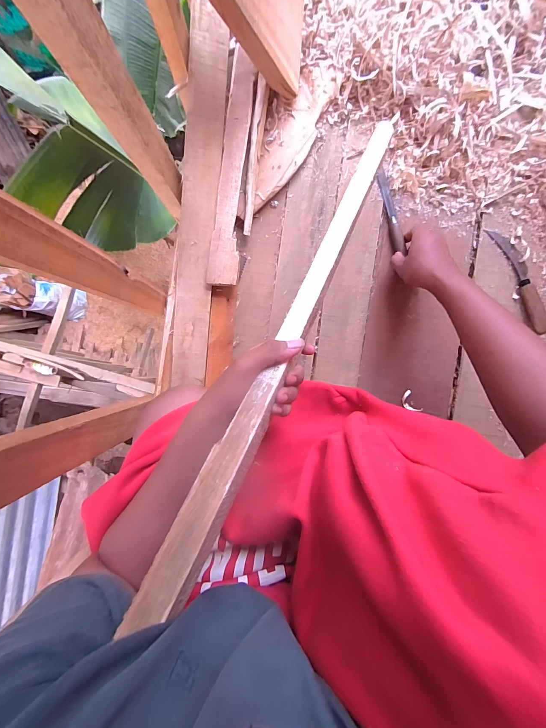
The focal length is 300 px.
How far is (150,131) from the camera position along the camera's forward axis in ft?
1.26

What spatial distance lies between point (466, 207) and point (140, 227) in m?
0.99

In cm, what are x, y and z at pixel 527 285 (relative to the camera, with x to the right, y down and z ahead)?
(45.1, -14.1, 53.2)

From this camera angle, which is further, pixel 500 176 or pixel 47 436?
pixel 500 176

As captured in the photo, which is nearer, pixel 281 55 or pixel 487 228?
pixel 281 55

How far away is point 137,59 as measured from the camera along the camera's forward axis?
3.653 ft

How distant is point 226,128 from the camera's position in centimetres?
47.6

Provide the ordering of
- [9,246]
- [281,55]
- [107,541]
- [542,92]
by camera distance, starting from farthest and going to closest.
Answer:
1. [542,92]
2. [281,55]
3. [107,541]
4. [9,246]

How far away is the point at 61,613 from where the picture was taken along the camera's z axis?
0.764 ft

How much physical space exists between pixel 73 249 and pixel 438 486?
36.9 centimetres

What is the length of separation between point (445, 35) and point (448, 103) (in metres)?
0.10

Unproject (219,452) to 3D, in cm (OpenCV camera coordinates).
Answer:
(-4.9, 8.1, 27.8)

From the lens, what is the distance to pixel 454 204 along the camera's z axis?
1.775 ft

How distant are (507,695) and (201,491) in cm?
21.2

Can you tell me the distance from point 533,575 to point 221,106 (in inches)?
25.43

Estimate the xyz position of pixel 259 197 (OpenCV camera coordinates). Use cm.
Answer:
(-2.4, -29.8, 52.2)

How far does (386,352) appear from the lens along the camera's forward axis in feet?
1.85

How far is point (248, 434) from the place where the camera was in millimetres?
280

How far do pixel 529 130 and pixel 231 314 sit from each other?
0.60m

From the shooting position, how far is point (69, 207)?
70.6cm

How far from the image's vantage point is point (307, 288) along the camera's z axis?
0.35 metres

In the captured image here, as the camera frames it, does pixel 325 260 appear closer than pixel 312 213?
Yes

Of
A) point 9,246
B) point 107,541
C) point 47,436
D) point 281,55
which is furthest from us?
point 281,55
